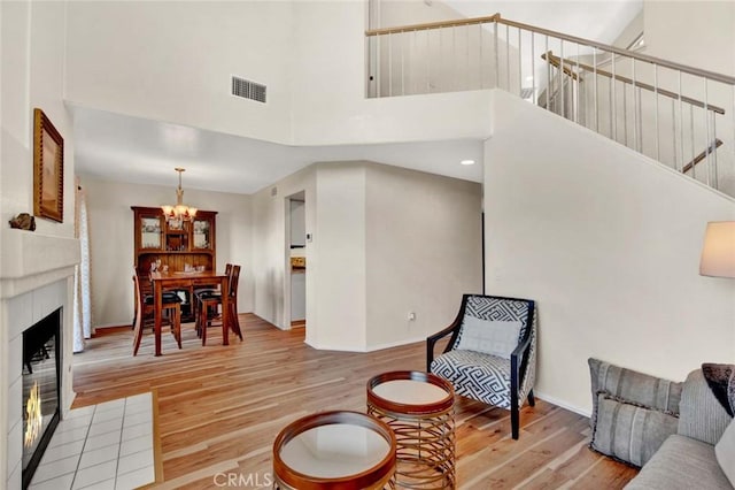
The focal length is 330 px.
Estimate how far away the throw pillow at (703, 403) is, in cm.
155.4
